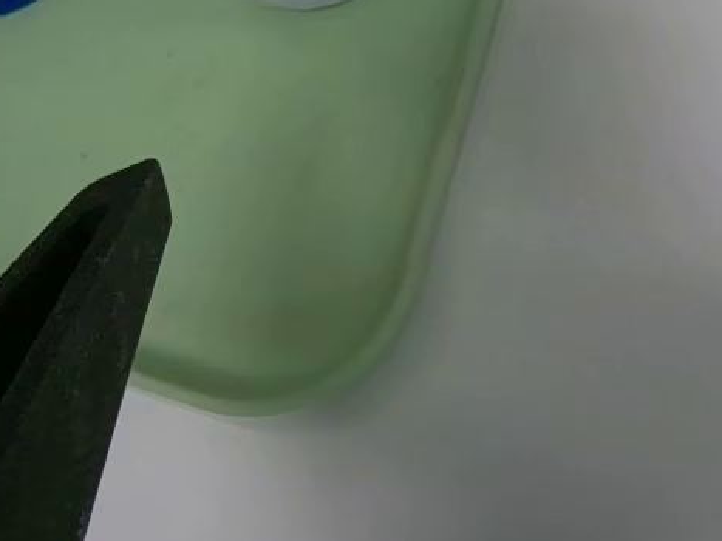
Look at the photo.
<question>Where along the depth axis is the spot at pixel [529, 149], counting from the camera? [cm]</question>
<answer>The spot at pixel [529, 149] sits 20.2 centimetres from the camera.</answer>
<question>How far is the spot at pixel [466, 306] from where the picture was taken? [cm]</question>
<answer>Looking through the camera, the spot at pixel [466, 306] is about 20.1 centimetres away.</answer>
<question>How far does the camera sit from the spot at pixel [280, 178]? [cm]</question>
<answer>The distance between the lens and the spot at pixel [280, 178] is 21.6 centimetres.</answer>
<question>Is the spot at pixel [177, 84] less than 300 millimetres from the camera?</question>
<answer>yes</answer>
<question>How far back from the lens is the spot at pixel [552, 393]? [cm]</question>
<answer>In this image, the depth of the spot at pixel [552, 393] is roughly 19.3 centimetres.</answer>
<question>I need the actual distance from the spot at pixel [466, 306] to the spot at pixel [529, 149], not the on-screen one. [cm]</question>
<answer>Straight-line distance, the spot at pixel [466, 306] to the spot at pixel [529, 149]: 3.5 centimetres.</answer>
